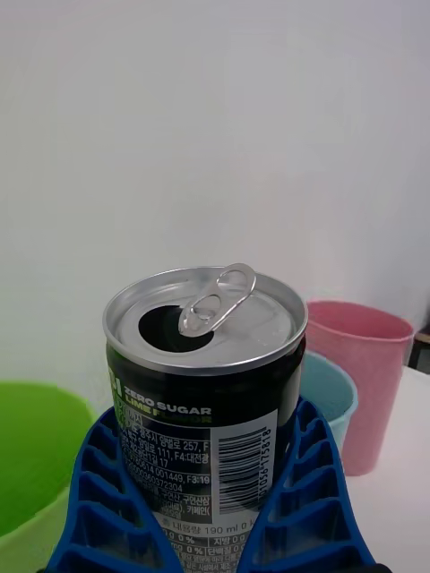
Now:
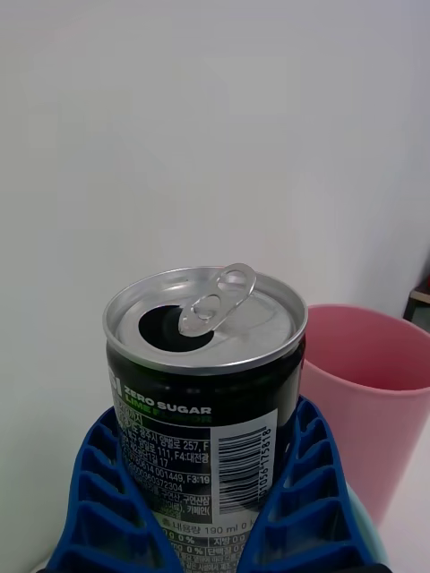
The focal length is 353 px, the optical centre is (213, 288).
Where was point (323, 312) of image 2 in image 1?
[329, 306]
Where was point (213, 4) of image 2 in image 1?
[261, 104]
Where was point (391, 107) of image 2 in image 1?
[383, 169]
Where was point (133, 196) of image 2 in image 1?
[207, 211]
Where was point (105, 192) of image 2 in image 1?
[192, 206]
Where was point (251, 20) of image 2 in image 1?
[282, 112]
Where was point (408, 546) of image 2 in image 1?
[394, 481]
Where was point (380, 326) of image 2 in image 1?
[371, 317]
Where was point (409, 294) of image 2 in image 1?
[415, 335]
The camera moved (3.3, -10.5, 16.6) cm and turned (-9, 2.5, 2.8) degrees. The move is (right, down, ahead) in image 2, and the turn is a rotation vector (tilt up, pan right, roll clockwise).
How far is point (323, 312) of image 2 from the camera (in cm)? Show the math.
Same point in image 1: (329, 306)
Lens distortion: small
Without the rotation = (329, 306) rotated by (9, -2.5, -2.8) degrees = (312, 245)
Disparity in y = 245 - 312 = -67 px
Pixels from centre = 245 - 288 = -43 px
Depth = (focal length * move down - pixels from centre * move ahead) / disparity = (353 * (-10.5) - (-43) * 16.6) / (-67) = (-3706.5 - (-713.8)) / (-67) = -2992.7 / (-67) = 44.7 cm
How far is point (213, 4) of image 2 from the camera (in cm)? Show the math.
Same point in image 1: (261, 104)
Lens distortion: small
Without the rotation = (261, 104) rotated by (9, -2.5, -2.8) degrees = (238, 26)
Disparity in x = 238 - 213 = 25 px
Pixels from centre = 238 - 213 = 25 px
Depth = (focal length * move right - pixels from centre * move ahead) / disparity = (353 * 3.3 - 25 * 16.6) / 25 = (1164.9 - 415) / 25 = 749.9 / 25 = 30.0 cm
